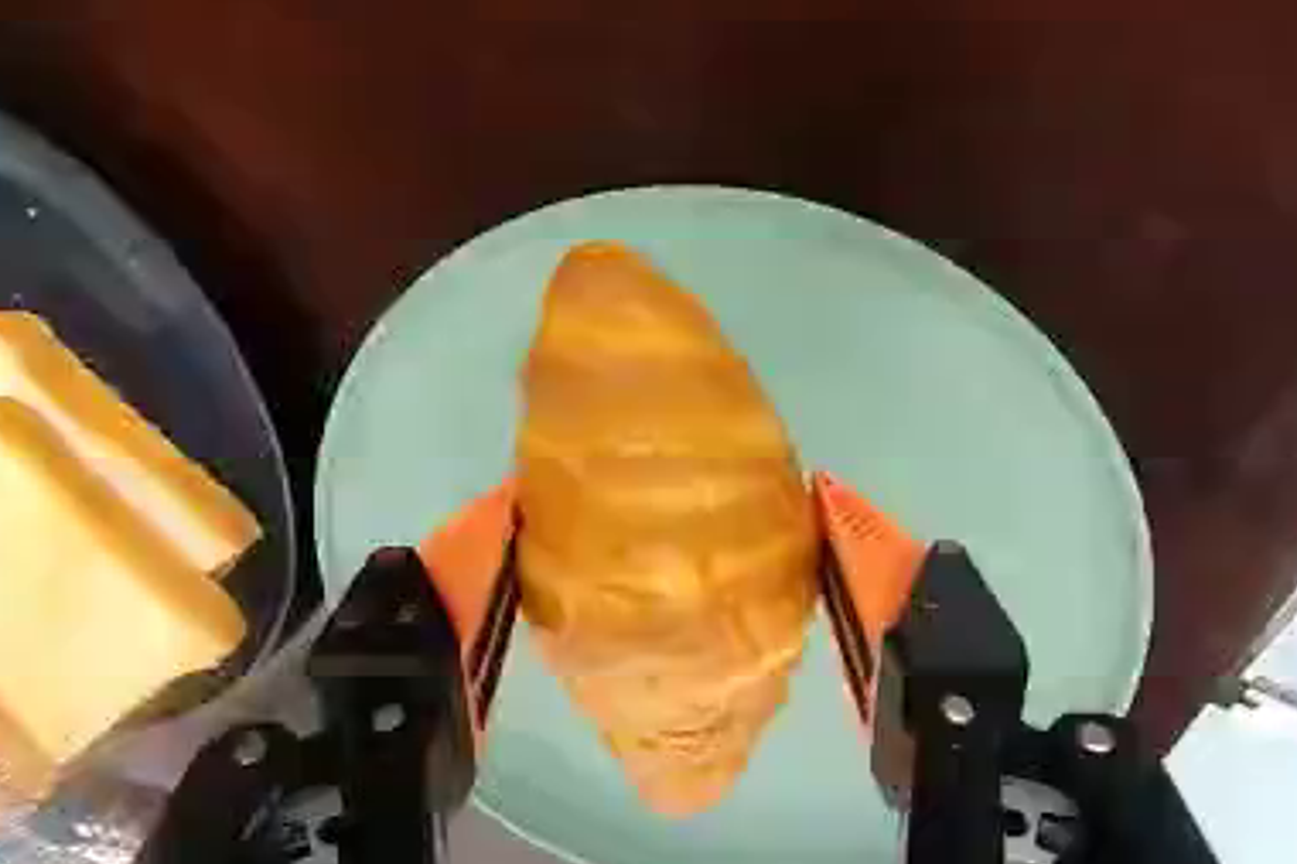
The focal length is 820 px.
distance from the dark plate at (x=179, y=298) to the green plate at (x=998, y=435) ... 0.247 metres
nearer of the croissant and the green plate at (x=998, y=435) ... the croissant
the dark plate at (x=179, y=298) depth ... 0.254 metres
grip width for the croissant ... 0.061 metres
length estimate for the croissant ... 0.121 metres
